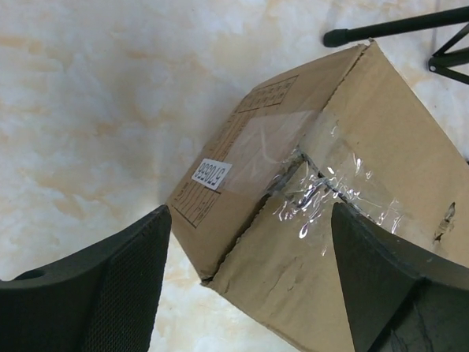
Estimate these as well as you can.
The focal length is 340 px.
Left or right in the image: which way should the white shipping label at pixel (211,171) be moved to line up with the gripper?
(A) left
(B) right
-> (B)
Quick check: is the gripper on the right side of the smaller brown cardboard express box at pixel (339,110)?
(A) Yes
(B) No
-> (B)
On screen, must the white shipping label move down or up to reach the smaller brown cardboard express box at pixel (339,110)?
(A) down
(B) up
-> (B)
